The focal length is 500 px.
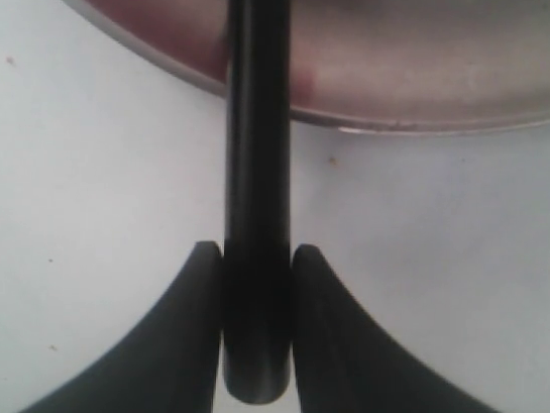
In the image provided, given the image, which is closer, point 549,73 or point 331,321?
point 331,321

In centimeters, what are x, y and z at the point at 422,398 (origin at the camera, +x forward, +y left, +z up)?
(6.7, -1.9, -2.5)

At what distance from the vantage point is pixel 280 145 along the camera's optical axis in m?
0.12

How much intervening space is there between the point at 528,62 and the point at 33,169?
0.489 ft

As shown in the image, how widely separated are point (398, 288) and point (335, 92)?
69 mm

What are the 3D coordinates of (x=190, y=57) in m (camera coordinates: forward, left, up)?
(0.129, 0.022, 0.039)

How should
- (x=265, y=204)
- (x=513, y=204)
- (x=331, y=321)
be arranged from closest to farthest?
(x=331, y=321)
(x=265, y=204)
(x=513, y=204)

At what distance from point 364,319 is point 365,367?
0.050ft

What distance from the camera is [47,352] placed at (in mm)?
183

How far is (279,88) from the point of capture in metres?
0.12

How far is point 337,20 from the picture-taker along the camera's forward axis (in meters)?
0.13

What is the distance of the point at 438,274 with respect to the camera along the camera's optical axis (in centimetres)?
16.0

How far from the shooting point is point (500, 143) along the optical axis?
0.481ft

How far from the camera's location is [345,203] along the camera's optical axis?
0.16 m

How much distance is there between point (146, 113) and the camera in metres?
0.15

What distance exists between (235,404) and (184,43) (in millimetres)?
95

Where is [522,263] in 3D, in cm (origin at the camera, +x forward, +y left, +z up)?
(15.7, -7.5, -1.7)

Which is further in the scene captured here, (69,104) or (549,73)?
(69,104)

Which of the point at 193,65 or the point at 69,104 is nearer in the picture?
the point at 193,65

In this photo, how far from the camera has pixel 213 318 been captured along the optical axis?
0.09 meters

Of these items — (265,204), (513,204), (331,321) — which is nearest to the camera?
(331,321)

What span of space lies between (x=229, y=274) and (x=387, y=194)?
67mm
